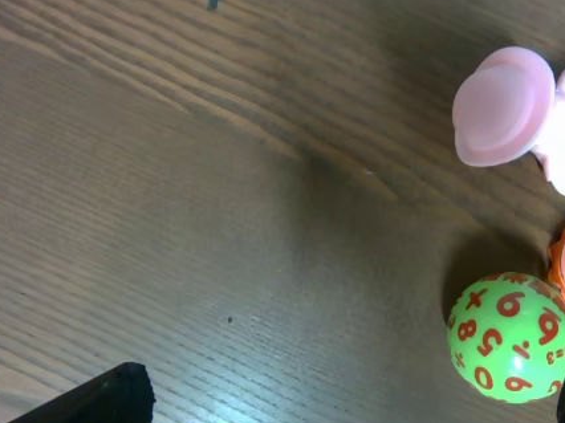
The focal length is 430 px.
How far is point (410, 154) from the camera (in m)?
0.266
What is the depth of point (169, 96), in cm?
25.9
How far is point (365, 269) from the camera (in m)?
0.258
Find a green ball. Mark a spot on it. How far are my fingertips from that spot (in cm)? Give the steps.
Where the fingertips would meet: at (343, 387), depth ≈ 9.5 cm
Green ball: at (513, 338), depth ≈ 19.8 cm
Ahead = object depth - fingertip depth = 19.8 - 9.5 = 10.3 cm
Right of the fingertips ≈ 7.8 cm
Down from the fingertips ≈ 1.4 cm
Distance = sqrt(ahead^2 + right^2 + down^2) = sqrt(10.3^2 + 7.8^2 + 1.4^2) = 13.0 cm
